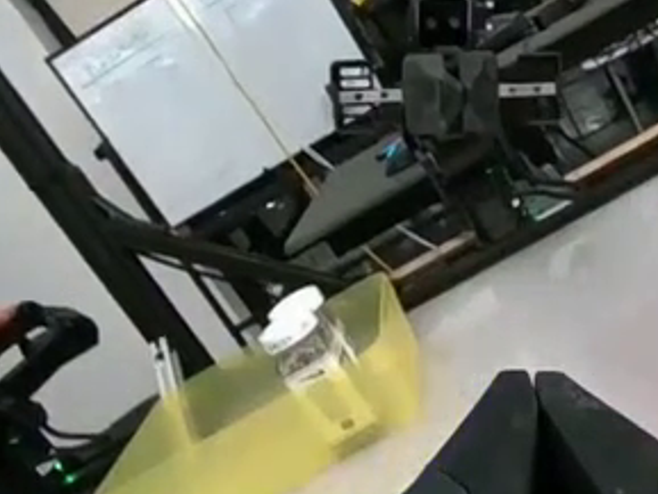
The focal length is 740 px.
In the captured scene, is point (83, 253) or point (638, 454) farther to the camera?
point (83, 253)

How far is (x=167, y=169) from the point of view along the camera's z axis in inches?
145.77

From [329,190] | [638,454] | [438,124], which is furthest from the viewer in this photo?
[329,190]

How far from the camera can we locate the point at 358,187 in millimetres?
1323

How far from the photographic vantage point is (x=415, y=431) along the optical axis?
0.529 metres

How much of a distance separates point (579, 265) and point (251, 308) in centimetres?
358.8

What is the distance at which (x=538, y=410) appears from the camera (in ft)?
0.284

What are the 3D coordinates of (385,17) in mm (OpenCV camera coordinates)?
(49, -189, 618)

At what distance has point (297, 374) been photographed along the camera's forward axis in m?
0.545

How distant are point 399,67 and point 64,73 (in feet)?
10.929

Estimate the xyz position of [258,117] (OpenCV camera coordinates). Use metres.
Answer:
(-0.303, -0.595, 3.558)

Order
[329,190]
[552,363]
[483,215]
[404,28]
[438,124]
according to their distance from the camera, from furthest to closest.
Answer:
[329,190]
[483,215]
[404,28]
[438,124]
[552,363]

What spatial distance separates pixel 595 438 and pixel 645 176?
0.704 m

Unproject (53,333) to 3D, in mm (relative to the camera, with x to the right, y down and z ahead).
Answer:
(-307, 101, 913)

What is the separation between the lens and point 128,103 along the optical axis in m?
3.625

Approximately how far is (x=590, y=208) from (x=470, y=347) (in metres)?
0.228

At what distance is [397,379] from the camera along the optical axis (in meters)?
0.542

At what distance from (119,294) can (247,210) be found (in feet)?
9.975

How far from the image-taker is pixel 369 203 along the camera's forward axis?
1179 millimetres

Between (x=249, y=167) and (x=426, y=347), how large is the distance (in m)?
3.051

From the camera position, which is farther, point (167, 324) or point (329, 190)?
point (329, 190)

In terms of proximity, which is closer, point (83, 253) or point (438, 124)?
point (438, 124)

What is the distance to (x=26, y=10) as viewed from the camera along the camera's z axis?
3619 millimetres
